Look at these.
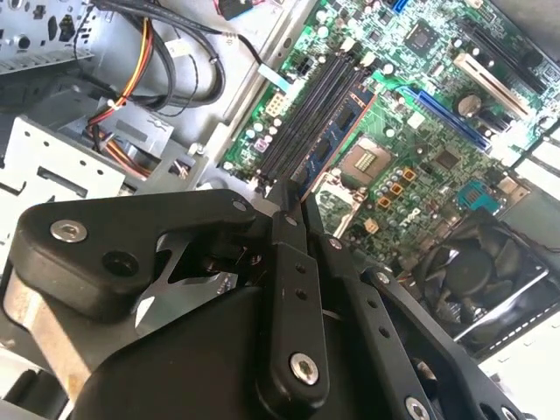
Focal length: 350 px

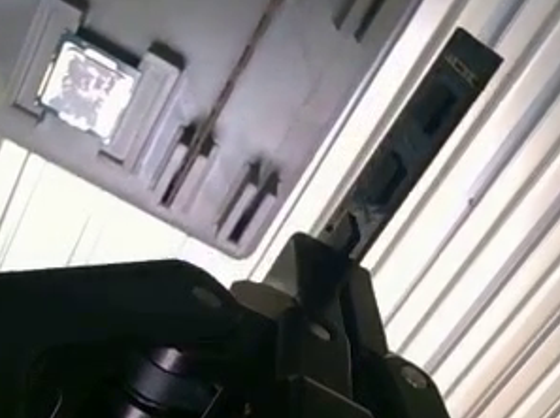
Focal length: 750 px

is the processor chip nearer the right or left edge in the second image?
Left
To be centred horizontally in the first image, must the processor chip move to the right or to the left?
Left
